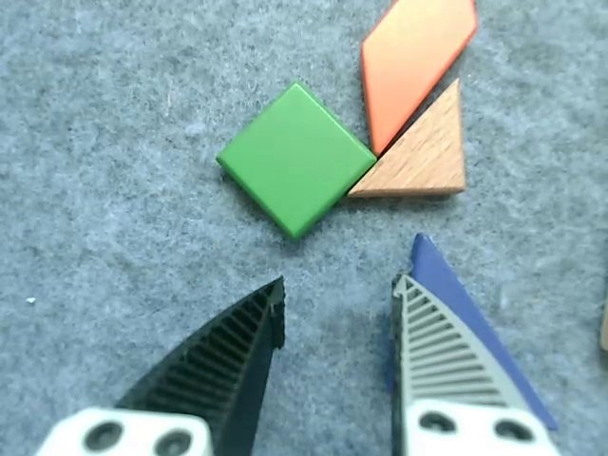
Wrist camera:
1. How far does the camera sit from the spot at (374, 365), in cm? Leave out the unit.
13.1
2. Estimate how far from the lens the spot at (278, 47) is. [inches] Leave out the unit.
5.6
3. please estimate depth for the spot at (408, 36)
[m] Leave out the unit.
0.130
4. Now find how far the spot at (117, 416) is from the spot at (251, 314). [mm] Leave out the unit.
45
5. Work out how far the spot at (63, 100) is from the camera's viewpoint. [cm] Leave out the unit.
14.2
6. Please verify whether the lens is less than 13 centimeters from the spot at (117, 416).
yes
